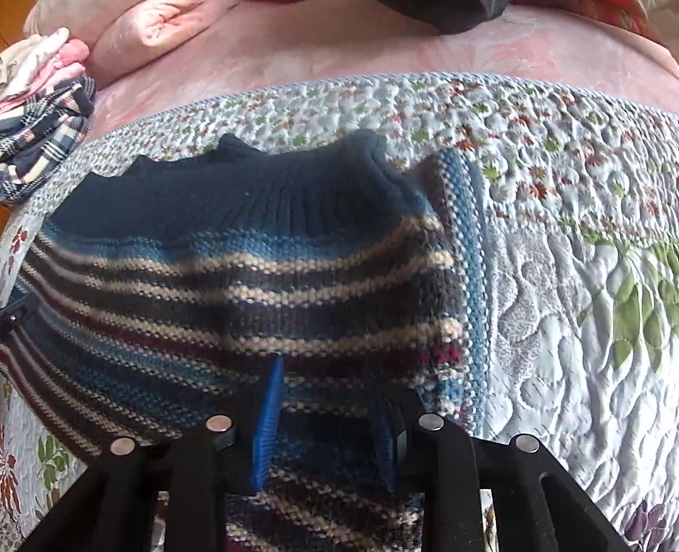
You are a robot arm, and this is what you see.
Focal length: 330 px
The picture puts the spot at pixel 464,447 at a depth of 6.8 cm.
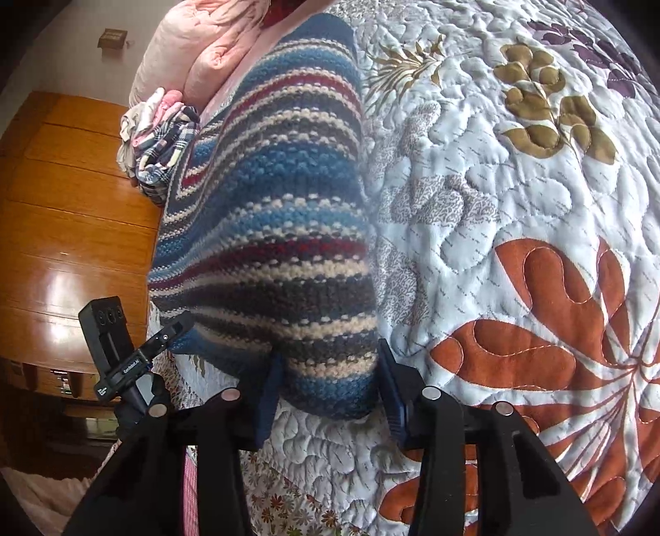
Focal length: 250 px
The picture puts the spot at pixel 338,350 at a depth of 9.6 cm.
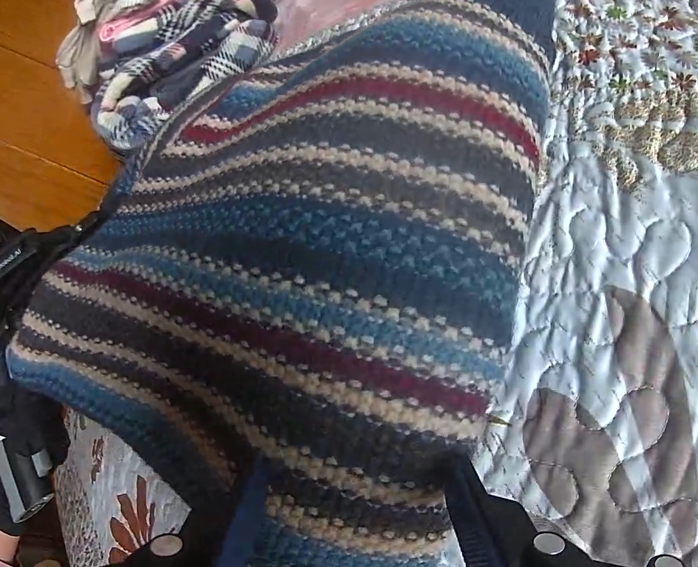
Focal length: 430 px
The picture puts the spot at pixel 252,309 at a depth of 13.5 cm.
